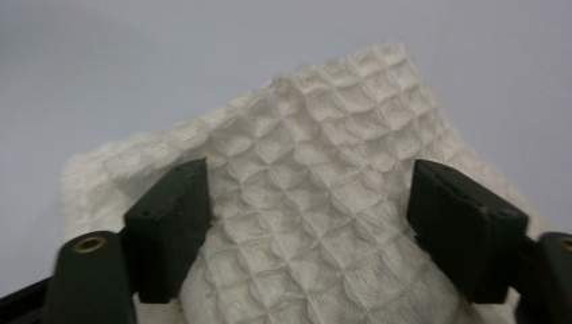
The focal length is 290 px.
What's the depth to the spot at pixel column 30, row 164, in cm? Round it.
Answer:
The camera is 13cm from the spot at pixel column 30, row 164.
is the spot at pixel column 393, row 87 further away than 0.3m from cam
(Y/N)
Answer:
N
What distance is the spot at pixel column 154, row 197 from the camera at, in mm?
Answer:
About 75mm.
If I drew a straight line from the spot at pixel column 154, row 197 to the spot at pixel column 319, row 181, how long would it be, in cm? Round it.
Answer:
Just about 6cm.
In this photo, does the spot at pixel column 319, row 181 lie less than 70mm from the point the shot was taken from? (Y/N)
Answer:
N
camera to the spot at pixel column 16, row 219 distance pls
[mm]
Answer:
Estimated at 116mm.
